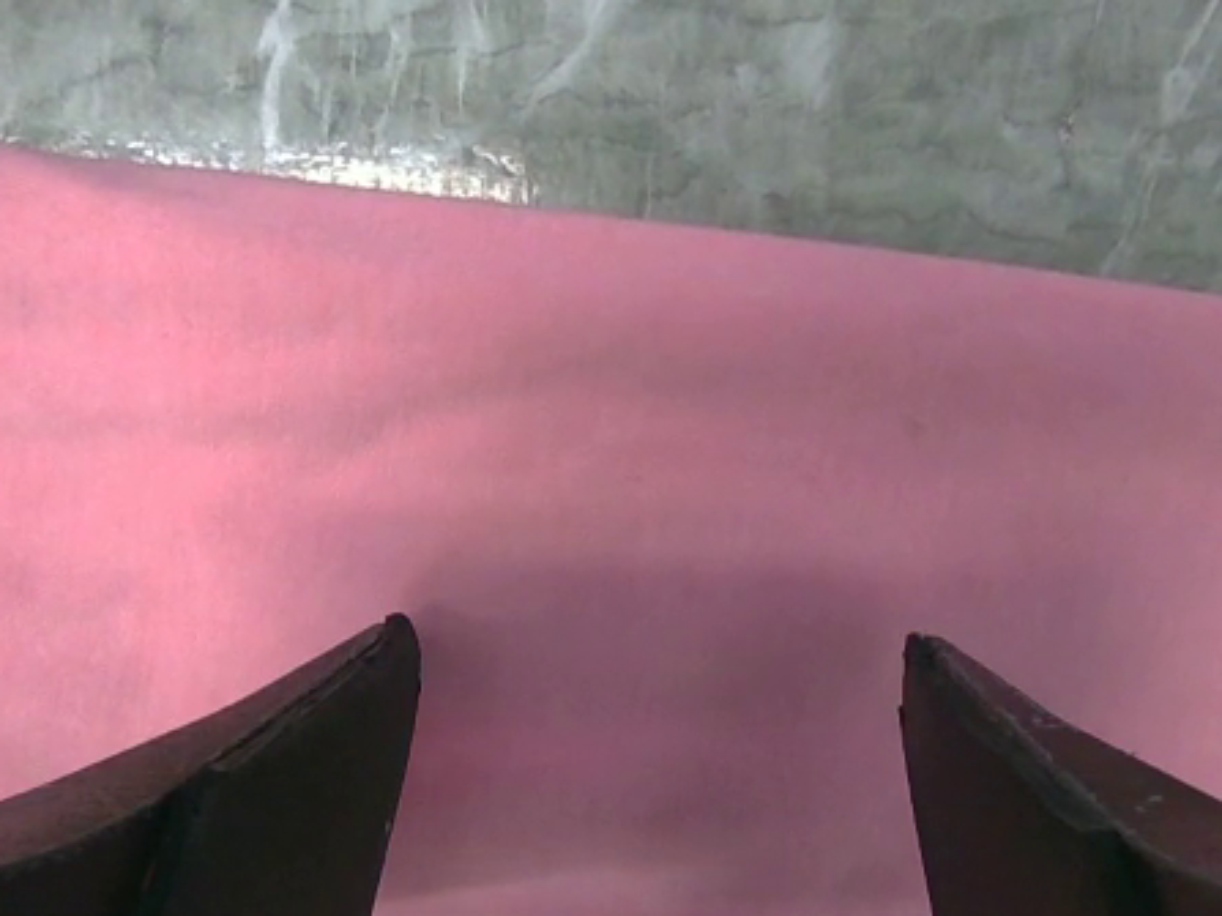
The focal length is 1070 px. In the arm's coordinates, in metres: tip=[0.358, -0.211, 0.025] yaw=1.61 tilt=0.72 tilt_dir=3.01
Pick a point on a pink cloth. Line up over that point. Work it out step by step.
Pink cloth: at (170, 425)
Going straight down, the gripper lands at: (648, 631)
Gap right in the picture ≈ -0.067 m
Gap up in the picture ≈ 0.032 m
Picture right, in the arm's axes = (cos(yaw), sin(yaw)) = (cos(1.61), sin(1.61)) = (-0.039, 0.999)
Picture up, in the arm's axes = (-sin(yaw), cos(yaw)) = (-0.999, -0.039)
Move = gap right * picture right + gap up * picture up = -0.067 * (-0.039, 0.999) + 0.032 * (-0.999, -0.039) = (-0.029, -0.068) m
Goal = tip + move = (0.358, -0.211) + (-0.029, -0.068) = (0.329, -0.279) m
Length of the move = sqrt((-0.029)^2 + (-0.068)^2) = 0.074 m
Lined up to begin with (within 0.02 m)? 0.074 >= 0.02, so no
